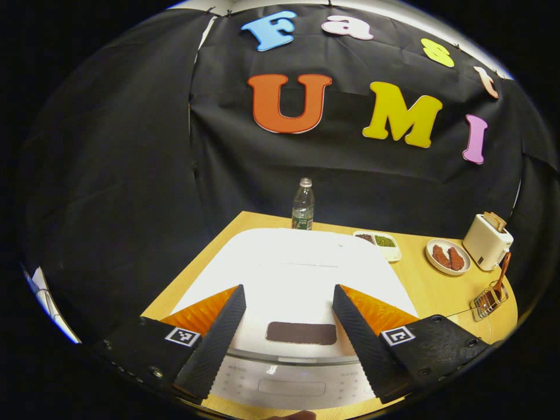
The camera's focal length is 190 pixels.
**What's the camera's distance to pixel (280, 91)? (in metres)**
0.553

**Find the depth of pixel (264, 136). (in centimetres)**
64.9

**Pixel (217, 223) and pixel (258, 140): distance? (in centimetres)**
49.1

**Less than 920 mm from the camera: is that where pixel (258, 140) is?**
yes

